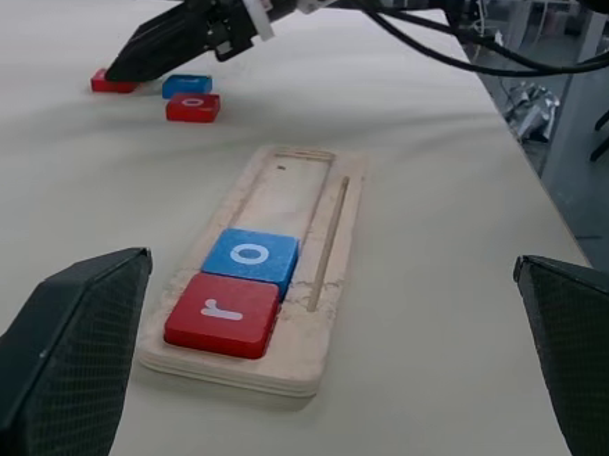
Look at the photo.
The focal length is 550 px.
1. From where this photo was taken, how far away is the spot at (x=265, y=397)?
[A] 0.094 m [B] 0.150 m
[B] 0.150 m
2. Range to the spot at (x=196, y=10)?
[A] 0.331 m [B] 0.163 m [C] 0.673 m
[A] 0.331 m
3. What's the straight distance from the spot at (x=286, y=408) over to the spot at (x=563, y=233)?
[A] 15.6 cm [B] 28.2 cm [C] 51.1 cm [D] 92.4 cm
[A] 15.6 cm
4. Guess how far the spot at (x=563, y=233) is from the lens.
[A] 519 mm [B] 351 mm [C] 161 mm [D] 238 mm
[D] 238 mm
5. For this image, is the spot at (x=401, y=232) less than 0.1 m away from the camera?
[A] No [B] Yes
[A] No
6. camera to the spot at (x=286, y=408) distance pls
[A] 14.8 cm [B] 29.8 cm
[A] 14.8 cm
